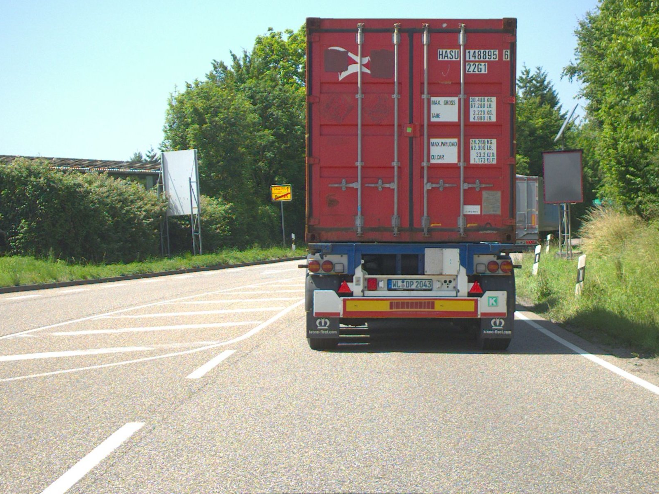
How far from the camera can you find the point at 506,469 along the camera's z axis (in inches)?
344

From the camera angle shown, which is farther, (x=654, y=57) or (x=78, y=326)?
(x=654, y=57)

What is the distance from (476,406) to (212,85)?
5220 cm

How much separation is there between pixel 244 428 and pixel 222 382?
120 inches

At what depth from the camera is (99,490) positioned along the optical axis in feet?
26.6

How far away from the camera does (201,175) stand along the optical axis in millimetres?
51376

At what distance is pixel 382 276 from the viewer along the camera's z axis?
16.2m

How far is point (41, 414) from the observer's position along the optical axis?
37.2ft

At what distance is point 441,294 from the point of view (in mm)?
15789

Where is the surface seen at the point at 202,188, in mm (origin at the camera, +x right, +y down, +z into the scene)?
(-4603, -2108, 51305)

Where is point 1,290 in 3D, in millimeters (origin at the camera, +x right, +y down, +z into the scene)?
(-7145, 930, 30776)

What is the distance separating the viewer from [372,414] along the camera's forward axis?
37.0 ft

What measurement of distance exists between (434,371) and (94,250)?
2971 cm

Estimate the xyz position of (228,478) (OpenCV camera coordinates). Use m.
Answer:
(-0.60, 1.38, 8.47)

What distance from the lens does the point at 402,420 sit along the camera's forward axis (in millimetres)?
11113

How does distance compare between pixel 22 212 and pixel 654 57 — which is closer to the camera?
pixel 654 57

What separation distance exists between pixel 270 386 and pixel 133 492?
515 cm

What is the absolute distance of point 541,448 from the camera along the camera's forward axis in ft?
31.8

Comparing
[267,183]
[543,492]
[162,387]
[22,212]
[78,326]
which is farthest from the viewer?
[267,183]

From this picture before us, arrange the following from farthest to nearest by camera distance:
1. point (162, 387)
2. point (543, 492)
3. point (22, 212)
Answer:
point (22, 212) → point (162, 387) → point (543, 492)

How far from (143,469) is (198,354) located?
25.2 ft

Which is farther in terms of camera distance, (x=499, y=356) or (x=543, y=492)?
(x=499, y=356)

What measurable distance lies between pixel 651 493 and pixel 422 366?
7218 mm
